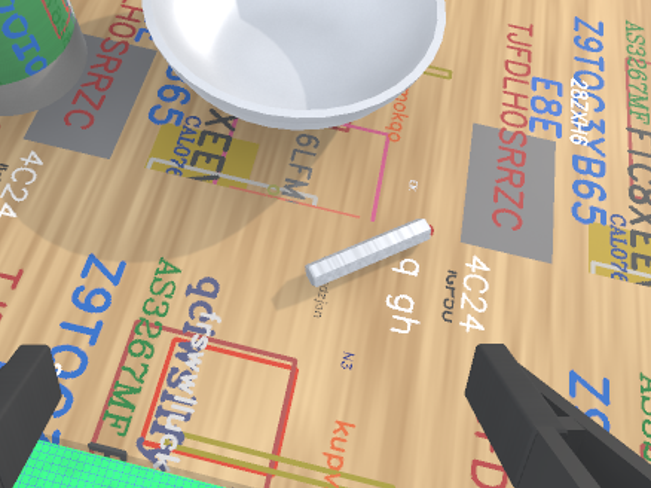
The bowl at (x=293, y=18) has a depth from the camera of 8.2 in.
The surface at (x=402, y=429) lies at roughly 5.8 in from the camera.
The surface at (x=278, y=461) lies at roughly 5.4 in from the camera.
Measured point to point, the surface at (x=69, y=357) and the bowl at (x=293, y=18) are 6.2 in apart.
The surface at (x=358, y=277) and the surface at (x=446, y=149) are 2.6 in apart.
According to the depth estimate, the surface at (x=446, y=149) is 7.7 in from the camera.
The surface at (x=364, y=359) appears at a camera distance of 6.1 in.
